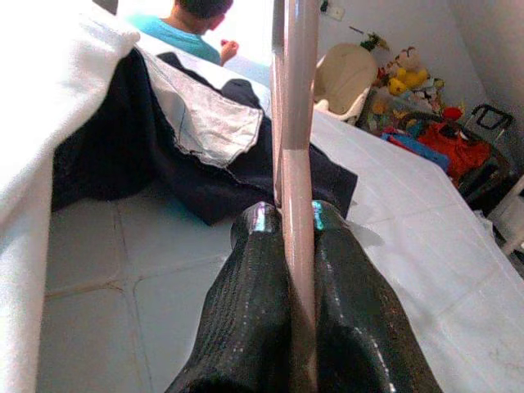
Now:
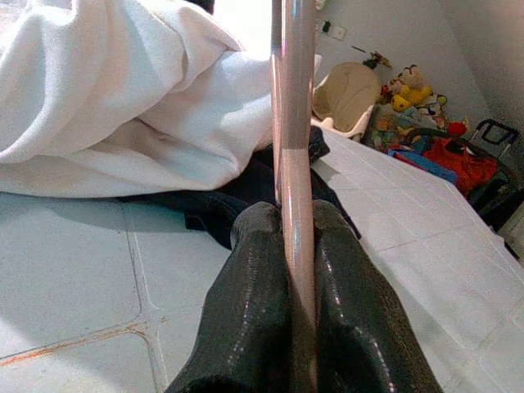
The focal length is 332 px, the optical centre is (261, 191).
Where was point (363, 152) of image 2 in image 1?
[353, 133]
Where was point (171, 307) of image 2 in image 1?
[149, 267]
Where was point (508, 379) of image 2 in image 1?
[466, 341]
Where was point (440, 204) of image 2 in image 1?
[426, 185]
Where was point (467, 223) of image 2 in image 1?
[450, 204]
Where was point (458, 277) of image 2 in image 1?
[433, 252]
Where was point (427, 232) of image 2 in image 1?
[409, 210]
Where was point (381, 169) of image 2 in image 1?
[369, 149]
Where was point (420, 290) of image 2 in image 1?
[394, 262]
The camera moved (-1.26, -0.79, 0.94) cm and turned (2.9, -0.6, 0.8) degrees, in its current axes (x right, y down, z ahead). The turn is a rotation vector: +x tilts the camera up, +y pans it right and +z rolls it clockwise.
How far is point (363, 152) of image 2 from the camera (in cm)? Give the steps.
Match in image 1: (353, 133)
Lens distortion: small
With the camera's turn undone = (353, 133) rotated by (-2.9, 0.6, -0.8) degrees = (355, 149)
Parallax in x = 355 − 363 = -8 px, too small to triangulate
Depth by eye ≈ 65.6 cm
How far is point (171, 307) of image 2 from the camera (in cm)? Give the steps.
Match in image 1: (149, 267)
Lens distortion: small
With the camera's turn undone = (149, 267) rotated by (-2.9, 0.6, -0.8) degrees = (153, 286)
Parallax in y = 286 − 307 = -21 px
Pixels from centre = 286 − 191 = 95 px
Depth = (focal length × move down − pixels from centre × move ahead) ÷ parallax = (332 × (-0.79) − 95 × 0.94) ÷ (-21) = (-262.28 − 89.3) ÷ (-21) = -351.58 ÷ (-21) = 16.7 cm
